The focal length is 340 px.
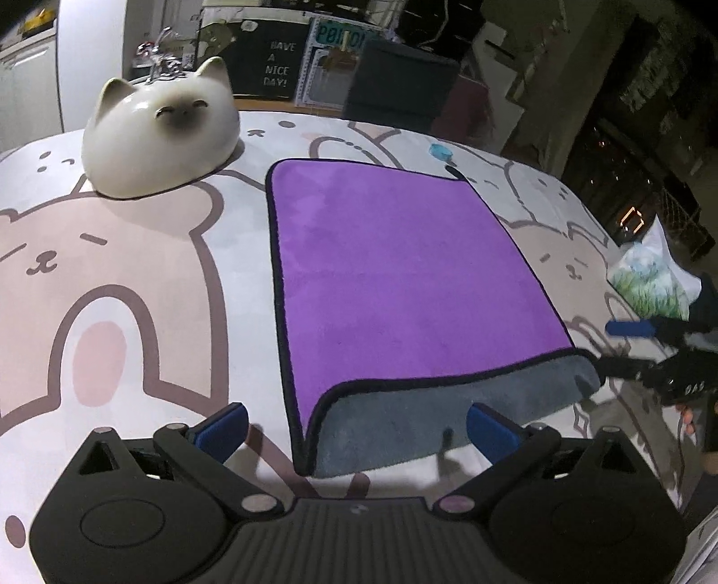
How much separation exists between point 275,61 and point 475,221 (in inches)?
71.60

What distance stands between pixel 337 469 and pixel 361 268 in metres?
0.163

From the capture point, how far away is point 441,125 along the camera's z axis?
1695 mm

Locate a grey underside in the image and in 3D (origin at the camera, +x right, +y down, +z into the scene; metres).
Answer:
(431, 418), at (0.047, 0.057, 0.206)

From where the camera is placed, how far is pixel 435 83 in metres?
0.948

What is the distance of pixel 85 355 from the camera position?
0.555 feet

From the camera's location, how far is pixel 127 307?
0.654ft

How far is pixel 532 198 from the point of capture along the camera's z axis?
0.515 m

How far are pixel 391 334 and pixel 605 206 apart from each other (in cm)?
302.8

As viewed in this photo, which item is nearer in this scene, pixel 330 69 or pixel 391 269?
pixel 391 269

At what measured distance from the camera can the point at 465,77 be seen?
145.1cm

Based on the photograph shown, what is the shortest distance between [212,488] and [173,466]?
0.020 meters

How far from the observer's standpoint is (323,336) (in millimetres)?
228

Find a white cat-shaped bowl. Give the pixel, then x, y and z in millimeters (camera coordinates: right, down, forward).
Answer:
(162, 139), at (-175, -169, 227)

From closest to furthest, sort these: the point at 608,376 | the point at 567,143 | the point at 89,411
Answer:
the point at 89,411 → the point at 608,376 → the point at 567,143

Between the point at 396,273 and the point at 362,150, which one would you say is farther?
the point at 362,150

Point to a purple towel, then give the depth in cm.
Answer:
(404,274), 28.7 cm

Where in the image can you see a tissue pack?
(651, 283)

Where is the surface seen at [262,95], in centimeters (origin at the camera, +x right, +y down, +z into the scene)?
(-56.5, -137.3, 157.0)

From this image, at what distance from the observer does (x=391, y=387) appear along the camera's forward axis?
208 mm

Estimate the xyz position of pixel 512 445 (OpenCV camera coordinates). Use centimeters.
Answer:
(5.3, 4.0, 10.2)

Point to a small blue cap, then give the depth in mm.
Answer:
(441, 152), 485 mm
